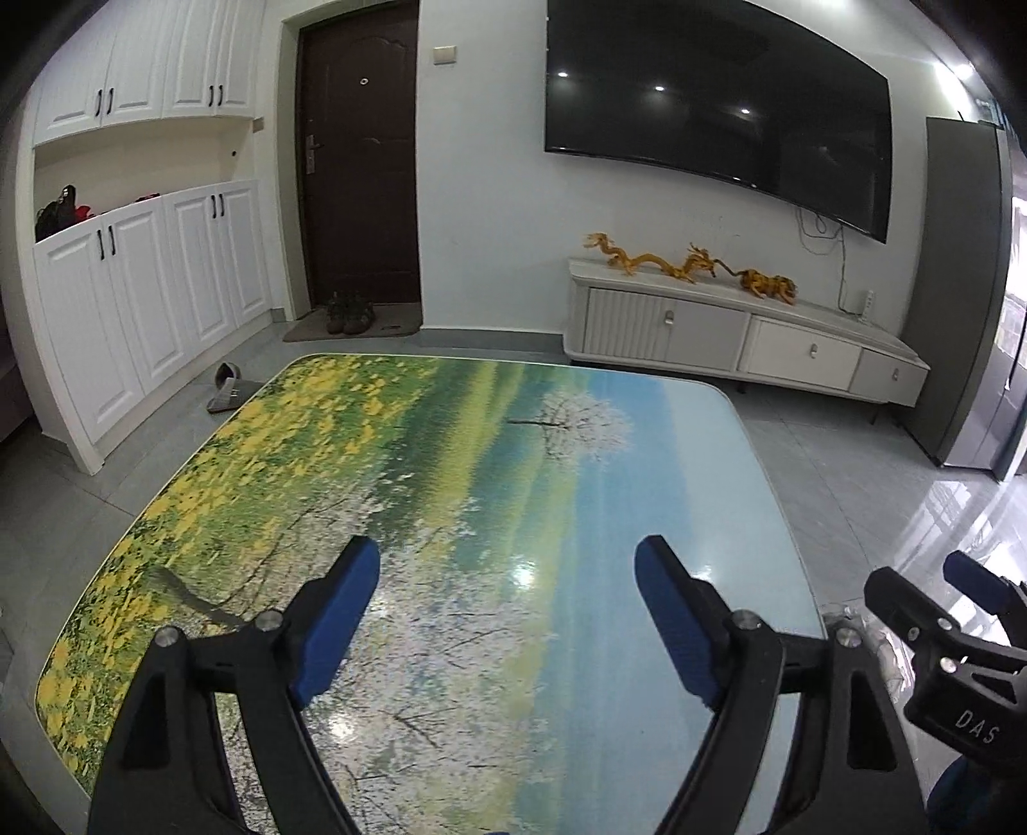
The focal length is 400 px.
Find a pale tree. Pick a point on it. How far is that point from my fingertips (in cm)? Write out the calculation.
Where the fingertips would meet: at (507, 536), depth ≈ 13.1 cm
Pale tree: at (579, 424), depth ≈ 37.8 cm
Ahead = object depth - fingertip depth = 37.8 - 13.1 = 24.7 cm
Right of the fingertips ≈ 6.9 cm
Down from the fingertips ≈ -4.3 cm
Total distance = √(ahead² + right² + down²) = √(24.7² + 6.9² + (-4.3)²) = 26.0 cm
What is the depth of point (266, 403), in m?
0.411
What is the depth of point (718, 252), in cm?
125.4
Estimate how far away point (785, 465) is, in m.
1.037
